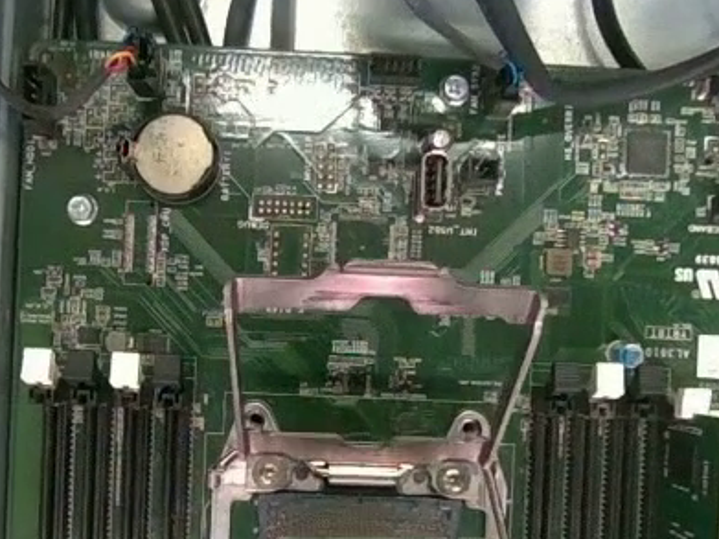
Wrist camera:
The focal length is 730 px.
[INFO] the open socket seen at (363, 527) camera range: 6.9 inches.
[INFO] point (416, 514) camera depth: 7.0 inches.
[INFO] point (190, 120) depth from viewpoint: 7.4 inches.
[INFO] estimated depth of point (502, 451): 7.4 inches.
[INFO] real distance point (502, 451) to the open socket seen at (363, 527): 1.6 inches.
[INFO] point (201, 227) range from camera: 7.5 inches.
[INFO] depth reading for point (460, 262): 7.6 inches.
